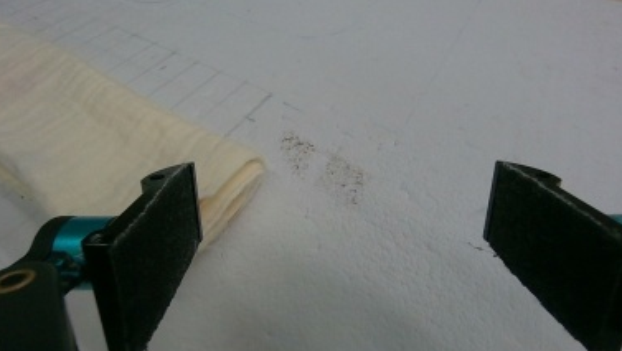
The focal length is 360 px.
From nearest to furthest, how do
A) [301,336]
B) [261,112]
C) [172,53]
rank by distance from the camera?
[301,336] < [261,112] < [172,53]

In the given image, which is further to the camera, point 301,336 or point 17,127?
point 17,127

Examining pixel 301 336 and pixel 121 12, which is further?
pixel 121 12

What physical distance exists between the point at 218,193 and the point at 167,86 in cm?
10.0

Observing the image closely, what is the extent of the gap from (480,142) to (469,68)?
6.8 centimetres

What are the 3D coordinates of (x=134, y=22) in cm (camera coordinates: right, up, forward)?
(-12.8, 11.1, 25.4)

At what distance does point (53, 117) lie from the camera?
170 mm

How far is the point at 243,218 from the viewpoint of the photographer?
15.6cm

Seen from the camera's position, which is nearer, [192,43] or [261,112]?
[261,112]

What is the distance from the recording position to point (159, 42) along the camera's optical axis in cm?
23.9

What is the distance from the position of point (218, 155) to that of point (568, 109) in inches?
7.86

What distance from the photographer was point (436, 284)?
141mm

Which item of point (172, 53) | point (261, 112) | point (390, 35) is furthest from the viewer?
point (390, 35)

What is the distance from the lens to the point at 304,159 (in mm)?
178

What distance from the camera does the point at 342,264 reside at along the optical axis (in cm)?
14.5

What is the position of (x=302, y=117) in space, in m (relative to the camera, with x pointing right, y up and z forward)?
(-0.005, 0.032, 0.197)

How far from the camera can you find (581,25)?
271 millimetres

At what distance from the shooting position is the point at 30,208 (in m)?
0.155

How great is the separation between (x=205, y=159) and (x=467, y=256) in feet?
0.384

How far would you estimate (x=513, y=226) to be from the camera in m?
0.088

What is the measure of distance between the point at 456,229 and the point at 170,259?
120mm

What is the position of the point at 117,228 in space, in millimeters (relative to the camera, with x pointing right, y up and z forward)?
(-37, -10, 68)

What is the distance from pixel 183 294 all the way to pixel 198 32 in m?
0.187
